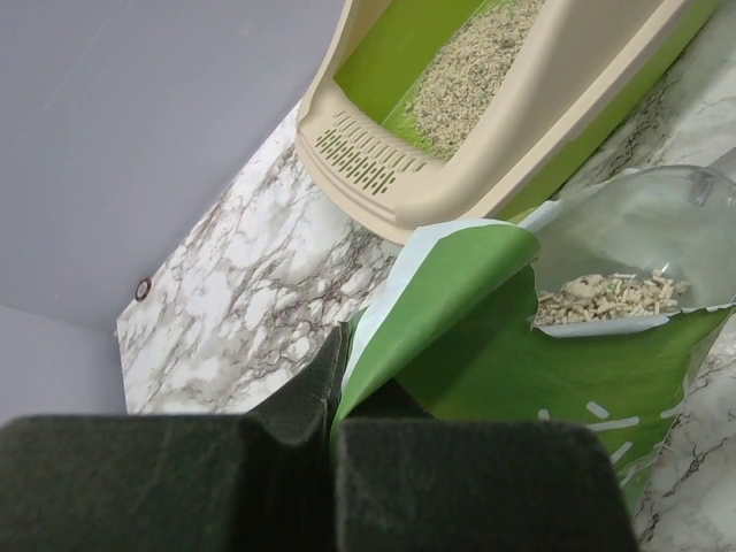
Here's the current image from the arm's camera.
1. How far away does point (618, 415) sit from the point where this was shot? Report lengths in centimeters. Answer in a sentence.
Relative to the camera, point (618, 415) sits at a depth of 13.6 cm.
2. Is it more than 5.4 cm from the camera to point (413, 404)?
yep
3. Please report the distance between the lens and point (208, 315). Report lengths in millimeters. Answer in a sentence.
Seen from the camera, point (208, 315) lies at a depth of 595 mm.
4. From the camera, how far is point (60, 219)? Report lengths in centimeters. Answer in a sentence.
The camera sees point (60, 219) at a depth of 62.7 cm.
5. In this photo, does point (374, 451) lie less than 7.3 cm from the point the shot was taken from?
yep
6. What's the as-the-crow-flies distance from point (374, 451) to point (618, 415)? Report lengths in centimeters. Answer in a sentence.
From point (374, 451) to point (618, 415) it is 13.1 cm.
